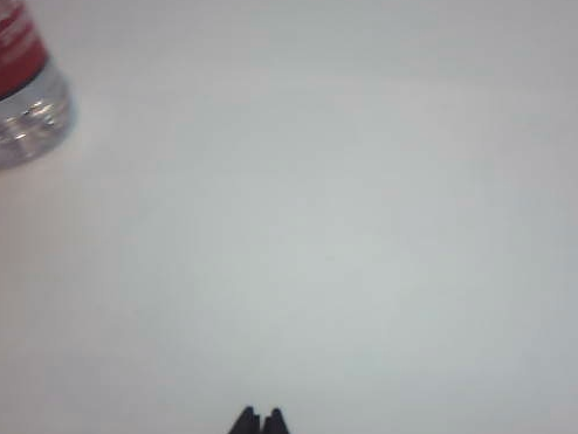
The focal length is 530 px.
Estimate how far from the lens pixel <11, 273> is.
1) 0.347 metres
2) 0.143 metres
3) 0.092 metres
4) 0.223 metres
4)
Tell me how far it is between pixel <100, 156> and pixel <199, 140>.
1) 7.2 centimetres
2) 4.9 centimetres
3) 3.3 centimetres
2)
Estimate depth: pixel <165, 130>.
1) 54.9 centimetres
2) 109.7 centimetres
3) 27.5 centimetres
3)
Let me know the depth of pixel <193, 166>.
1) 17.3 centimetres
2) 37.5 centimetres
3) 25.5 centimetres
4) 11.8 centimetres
3)
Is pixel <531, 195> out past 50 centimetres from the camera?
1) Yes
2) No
2)
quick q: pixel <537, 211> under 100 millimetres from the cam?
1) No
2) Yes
1)
